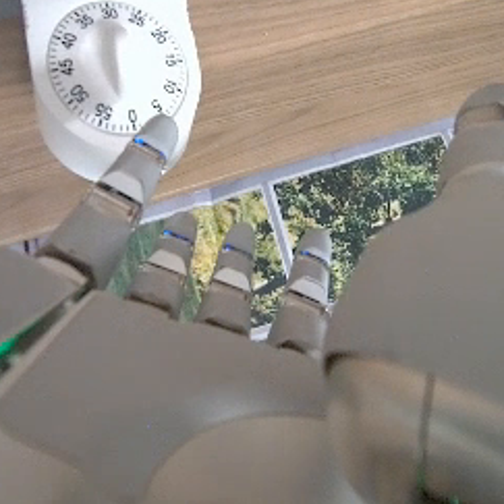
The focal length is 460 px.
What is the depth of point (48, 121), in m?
0.21
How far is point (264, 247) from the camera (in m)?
0.46
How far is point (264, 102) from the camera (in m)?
0.37
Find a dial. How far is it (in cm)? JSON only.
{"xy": [110, 61], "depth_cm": 21.4}
